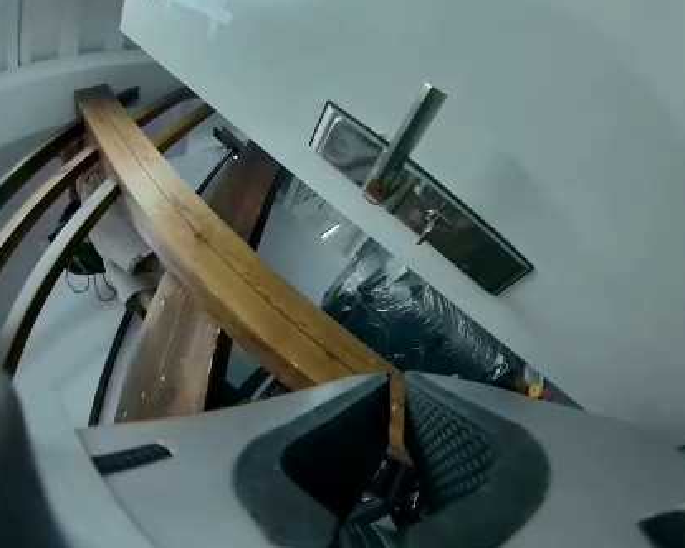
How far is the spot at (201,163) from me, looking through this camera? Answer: Depth: 2919 mm.
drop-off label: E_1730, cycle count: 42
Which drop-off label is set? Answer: E_1730
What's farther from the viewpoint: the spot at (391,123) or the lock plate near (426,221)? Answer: The lock plate near (426,221) is more distant.
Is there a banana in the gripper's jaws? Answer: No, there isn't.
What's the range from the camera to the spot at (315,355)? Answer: Its depth is about 551 mm.
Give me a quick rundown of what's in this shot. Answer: A tilted wrist-camera view of a white door with a metal handle and a key in its lock, with wooden beams, some grey fabric and a dark plastic-wrapped item beyond it, and the gripper at the bottom.
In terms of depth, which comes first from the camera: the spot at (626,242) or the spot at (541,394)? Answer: The spot at (626,242).
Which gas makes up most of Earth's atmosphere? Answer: Nitrogen
